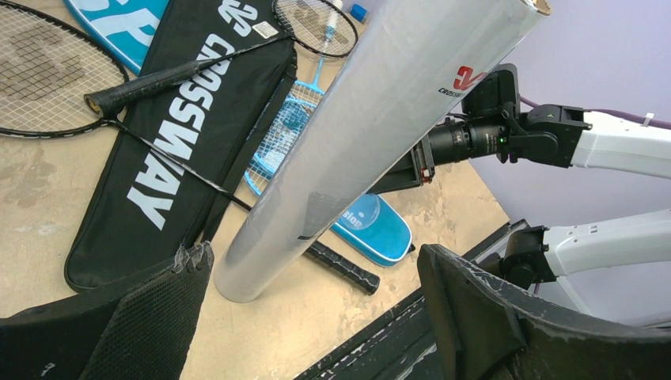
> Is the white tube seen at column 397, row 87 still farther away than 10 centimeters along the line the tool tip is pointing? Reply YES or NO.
NO
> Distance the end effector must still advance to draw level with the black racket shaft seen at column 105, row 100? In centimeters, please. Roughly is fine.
about 27 centimeters
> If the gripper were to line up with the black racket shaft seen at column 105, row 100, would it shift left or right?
left
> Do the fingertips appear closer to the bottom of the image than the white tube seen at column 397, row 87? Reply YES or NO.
YES
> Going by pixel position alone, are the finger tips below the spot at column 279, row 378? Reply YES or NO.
NO
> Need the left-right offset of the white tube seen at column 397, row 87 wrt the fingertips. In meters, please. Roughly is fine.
0.04 meters right
